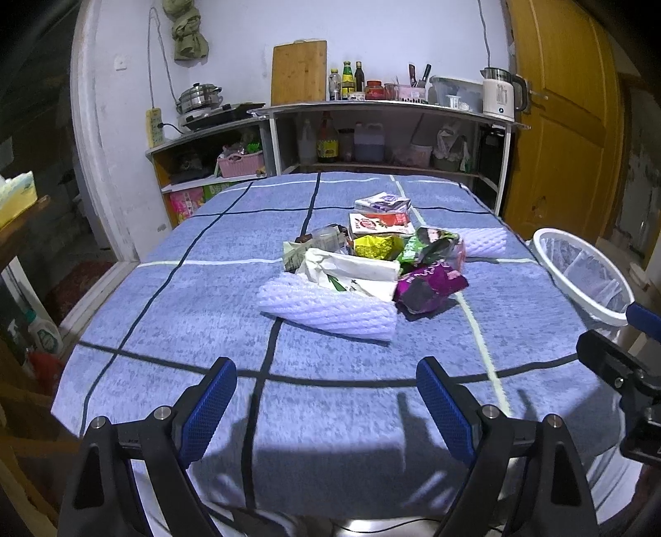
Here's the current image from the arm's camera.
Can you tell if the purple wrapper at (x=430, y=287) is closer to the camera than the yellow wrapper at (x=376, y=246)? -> Yes.
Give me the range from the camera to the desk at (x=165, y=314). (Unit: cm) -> ~22.6cm.
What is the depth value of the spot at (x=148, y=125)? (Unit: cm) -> ~89.0cm.
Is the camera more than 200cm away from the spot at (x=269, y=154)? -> No.
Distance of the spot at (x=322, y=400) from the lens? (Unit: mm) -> ~152mm.
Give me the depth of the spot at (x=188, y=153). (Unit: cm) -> ~111.7cm.
